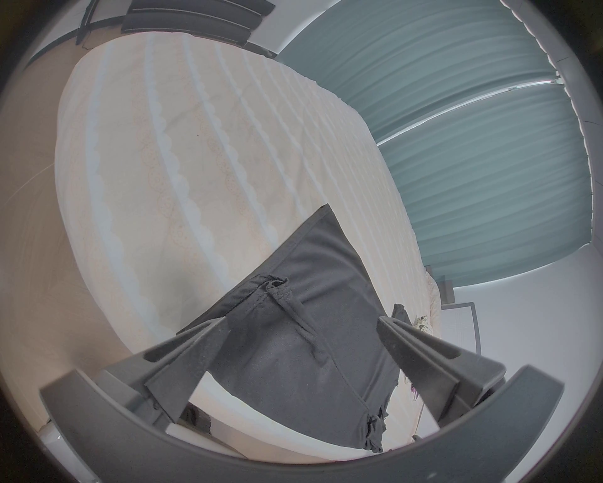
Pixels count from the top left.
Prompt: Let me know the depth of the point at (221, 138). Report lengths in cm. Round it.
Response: 18 centimeters.

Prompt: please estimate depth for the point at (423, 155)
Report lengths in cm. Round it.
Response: 112 centimeters.

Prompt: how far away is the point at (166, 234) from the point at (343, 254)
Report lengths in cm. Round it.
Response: 27 centimeters.

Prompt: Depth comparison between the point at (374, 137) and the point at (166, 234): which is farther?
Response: The point at (374, 137).

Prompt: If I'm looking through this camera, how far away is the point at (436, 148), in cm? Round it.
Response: 103 centimeters.

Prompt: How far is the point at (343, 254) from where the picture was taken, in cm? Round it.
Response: 30 centimeters.

